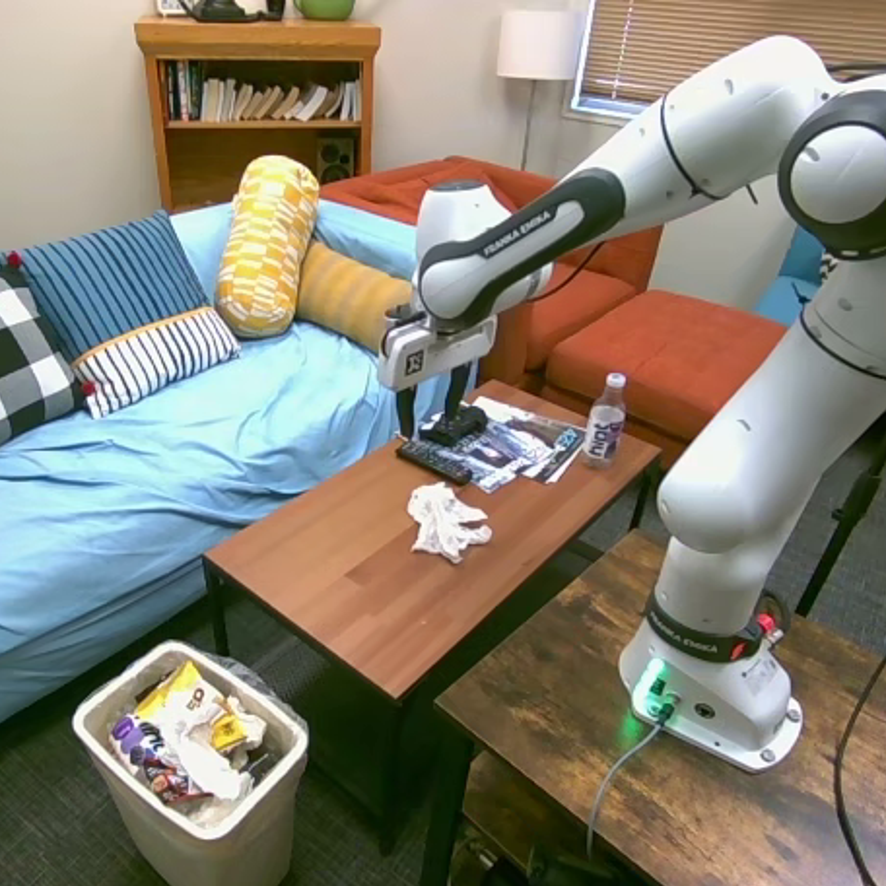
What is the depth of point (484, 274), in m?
0.820
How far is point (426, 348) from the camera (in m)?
1.027
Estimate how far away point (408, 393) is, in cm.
105.5
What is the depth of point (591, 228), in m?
0.739
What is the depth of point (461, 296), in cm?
84.1
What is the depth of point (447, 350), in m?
1.055
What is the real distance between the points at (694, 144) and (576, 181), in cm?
10.6
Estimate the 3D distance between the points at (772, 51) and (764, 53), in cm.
0.6
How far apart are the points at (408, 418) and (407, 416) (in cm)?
0.4
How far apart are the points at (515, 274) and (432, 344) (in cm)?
24.2
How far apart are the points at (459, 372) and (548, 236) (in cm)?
35.9
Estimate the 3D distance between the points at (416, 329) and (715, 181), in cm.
40.9
